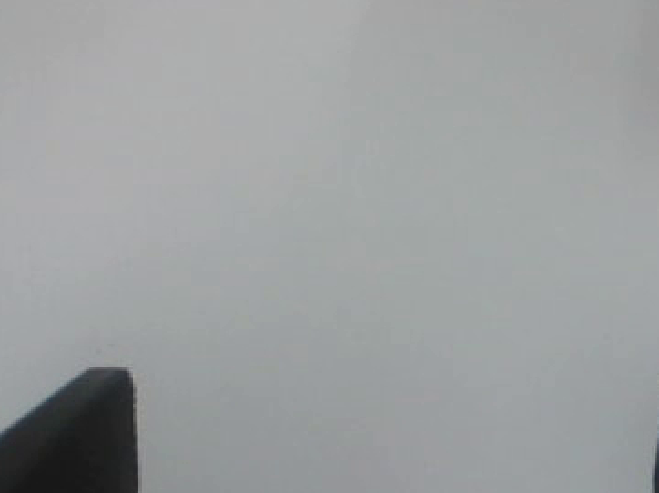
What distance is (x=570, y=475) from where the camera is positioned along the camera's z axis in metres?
0.372

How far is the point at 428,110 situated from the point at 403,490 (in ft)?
0.706

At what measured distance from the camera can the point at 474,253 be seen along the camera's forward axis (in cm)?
43.9

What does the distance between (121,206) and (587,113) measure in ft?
0.829

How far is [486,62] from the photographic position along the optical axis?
517mm

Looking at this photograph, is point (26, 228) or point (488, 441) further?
point (26, 228)

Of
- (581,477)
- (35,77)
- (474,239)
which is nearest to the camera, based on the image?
(581,477)

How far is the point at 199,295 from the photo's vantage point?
1.441 feet

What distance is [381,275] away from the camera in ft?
1.433

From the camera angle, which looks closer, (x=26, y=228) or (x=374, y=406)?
(x=374, y=406)

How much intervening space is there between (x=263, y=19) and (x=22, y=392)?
0.262 metres

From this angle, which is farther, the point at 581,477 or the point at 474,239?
the point at 474,239

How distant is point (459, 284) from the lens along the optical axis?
16.90 inches

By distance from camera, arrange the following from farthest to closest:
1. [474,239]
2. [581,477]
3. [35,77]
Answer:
[35,77]
[474,239]
[581,477]

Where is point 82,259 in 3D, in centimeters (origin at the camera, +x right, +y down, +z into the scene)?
(-12.0, 0.6, 45.8)

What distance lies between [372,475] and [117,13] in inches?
13.27

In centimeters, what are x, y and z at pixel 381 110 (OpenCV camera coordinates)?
(2.9, -7.6, 50.1)

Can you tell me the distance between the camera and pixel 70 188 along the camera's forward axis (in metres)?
0.486

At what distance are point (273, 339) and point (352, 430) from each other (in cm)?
5.8

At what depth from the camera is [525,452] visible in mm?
379

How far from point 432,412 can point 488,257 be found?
0.281 ft

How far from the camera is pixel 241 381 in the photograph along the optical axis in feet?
1.348

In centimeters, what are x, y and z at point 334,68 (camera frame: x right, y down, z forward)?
(0.3, -10.3, 52.4)
